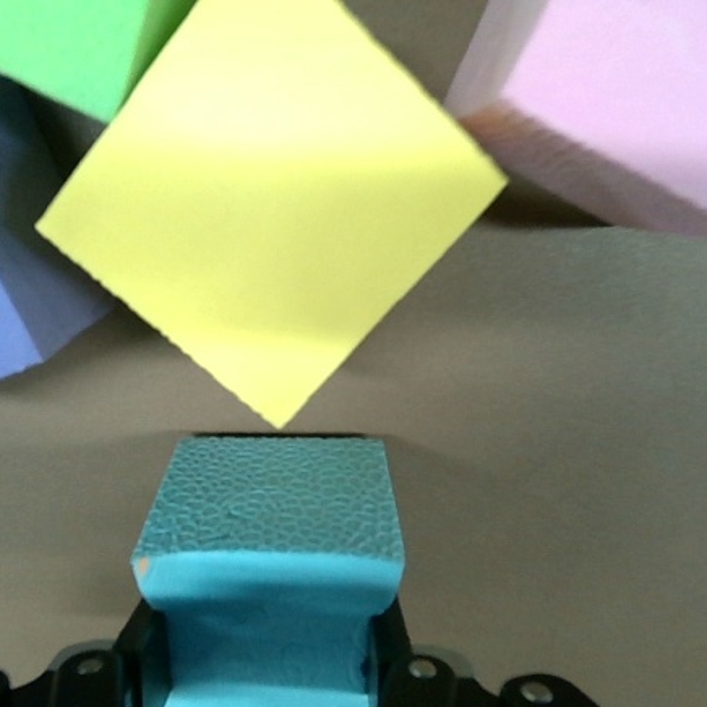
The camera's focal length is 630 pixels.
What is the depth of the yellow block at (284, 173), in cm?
11.2
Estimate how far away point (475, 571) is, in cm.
21.0
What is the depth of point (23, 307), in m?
0.123
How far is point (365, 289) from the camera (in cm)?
11.9
